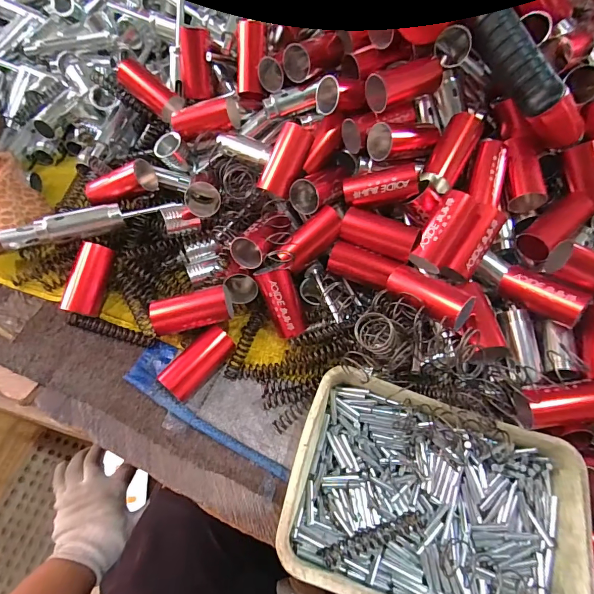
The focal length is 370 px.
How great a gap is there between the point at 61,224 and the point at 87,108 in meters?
0.173

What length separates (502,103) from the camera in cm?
33.7

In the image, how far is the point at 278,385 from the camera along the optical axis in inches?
12.57

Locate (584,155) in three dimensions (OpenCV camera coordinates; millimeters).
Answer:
(246, -121, 321)

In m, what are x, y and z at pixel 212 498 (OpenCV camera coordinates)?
(-0.063, 0.150, 0.278)

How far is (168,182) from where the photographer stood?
37.4cm

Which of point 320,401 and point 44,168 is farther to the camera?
point 44,168

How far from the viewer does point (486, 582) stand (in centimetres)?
25.5

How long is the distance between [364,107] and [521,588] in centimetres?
39.3

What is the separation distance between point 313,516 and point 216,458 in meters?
0.084

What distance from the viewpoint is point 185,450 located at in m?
0.290

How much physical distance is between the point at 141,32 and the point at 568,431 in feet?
1.859

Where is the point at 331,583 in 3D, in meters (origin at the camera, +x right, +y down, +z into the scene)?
(0.020, 0.172, 0.224)

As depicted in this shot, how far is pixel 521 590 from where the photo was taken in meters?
0.259

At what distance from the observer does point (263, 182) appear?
0.320 meters

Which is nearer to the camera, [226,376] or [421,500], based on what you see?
[421,500]

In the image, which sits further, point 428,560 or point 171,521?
point 171,521

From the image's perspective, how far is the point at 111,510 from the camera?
1.453 ft

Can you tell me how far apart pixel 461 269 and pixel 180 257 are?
0.250 m

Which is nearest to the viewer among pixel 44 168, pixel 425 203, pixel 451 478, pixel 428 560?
pixel 428 560

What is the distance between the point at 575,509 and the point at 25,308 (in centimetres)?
46.6

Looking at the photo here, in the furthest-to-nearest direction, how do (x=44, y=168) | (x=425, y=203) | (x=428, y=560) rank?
(x=44, y=168) → (x=425, y=203) → (x=428, y=560)

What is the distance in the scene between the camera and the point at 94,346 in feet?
1.066
